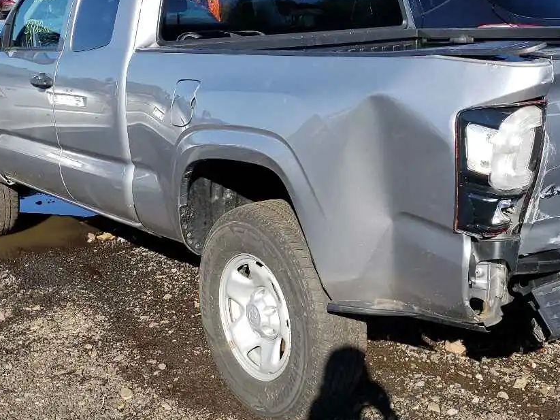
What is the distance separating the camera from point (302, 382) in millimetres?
3164

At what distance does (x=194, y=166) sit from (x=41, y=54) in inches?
65.6

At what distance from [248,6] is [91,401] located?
2007 millimetres

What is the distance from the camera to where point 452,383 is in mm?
3634

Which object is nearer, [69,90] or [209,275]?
[209,275]

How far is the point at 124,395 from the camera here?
12.4 ft

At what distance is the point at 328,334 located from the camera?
3042 millimetres

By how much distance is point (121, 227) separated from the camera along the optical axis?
625cm

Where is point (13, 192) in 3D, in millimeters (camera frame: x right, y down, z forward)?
(-1792, -124, 5833)

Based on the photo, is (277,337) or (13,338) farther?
(13,338)

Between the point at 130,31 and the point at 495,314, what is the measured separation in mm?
2270

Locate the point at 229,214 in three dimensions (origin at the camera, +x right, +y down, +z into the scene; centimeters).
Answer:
(-20, 1, 344)

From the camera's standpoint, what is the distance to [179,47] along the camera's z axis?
12.4ft

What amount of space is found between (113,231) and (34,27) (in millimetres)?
1695

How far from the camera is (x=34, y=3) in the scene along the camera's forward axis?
515cm

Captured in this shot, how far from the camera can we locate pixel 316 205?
9.53 ft

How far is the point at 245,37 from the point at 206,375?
1.61m

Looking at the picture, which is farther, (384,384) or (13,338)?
(13,338)

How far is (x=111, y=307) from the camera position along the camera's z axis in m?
4.78

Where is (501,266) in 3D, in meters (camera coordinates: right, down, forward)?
(0.69, 0.18, 2.52)

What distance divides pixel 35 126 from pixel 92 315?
1.12 m

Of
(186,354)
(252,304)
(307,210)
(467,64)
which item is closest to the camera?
(467,64)

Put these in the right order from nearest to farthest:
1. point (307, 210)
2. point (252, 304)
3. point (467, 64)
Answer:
1. point (467, 64)
2. point (307, 210)
3. point (252, 304)
